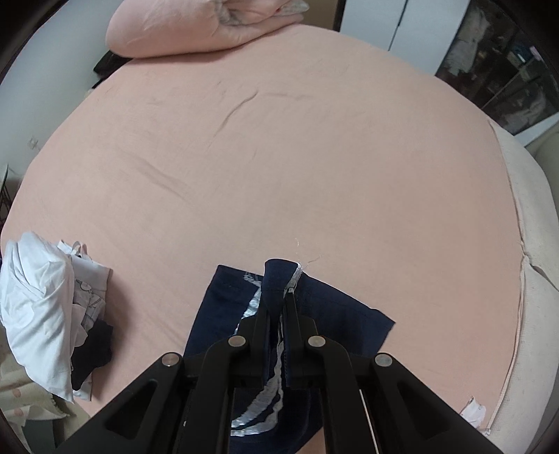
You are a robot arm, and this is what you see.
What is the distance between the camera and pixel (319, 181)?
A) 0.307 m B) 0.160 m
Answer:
A) 0.307 m
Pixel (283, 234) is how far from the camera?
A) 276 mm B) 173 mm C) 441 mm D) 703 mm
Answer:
A) 276 mm
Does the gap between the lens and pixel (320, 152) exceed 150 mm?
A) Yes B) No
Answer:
A) Yes
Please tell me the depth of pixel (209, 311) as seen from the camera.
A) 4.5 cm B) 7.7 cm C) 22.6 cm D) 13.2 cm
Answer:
C) 22.6 cm
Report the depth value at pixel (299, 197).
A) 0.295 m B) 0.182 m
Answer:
A) 0.295 m
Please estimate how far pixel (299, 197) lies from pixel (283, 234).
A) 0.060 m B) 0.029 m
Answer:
A) 0.060 m
